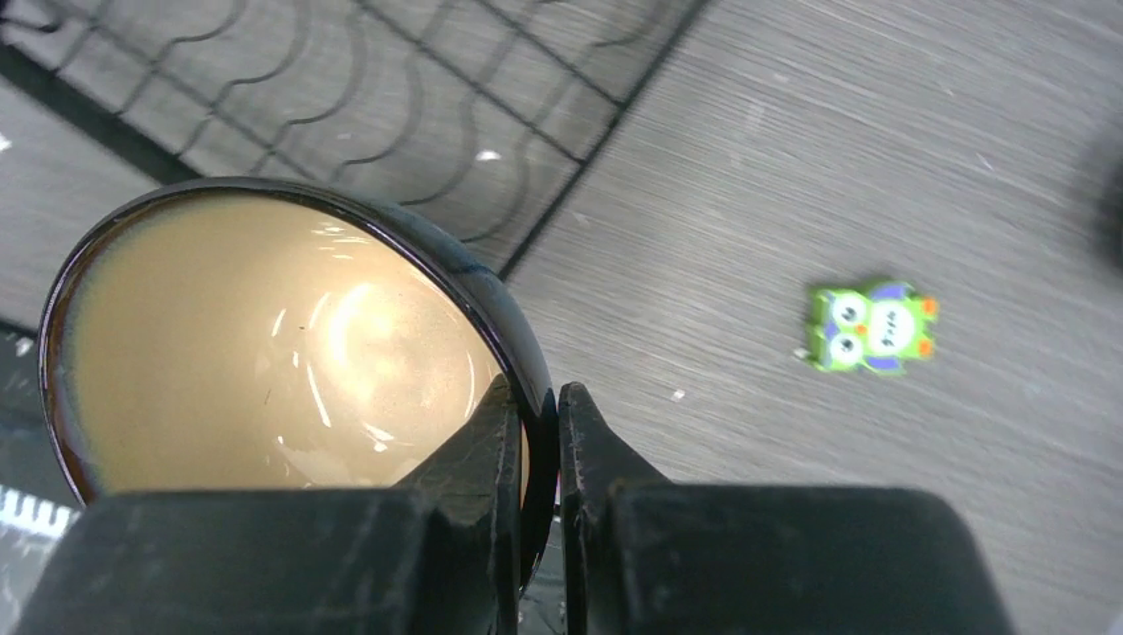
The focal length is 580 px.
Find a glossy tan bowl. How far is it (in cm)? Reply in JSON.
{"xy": [266, 304], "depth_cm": 15.7}
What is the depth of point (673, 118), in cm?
32.5
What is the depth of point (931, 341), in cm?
35.4
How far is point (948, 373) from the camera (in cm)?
35.9
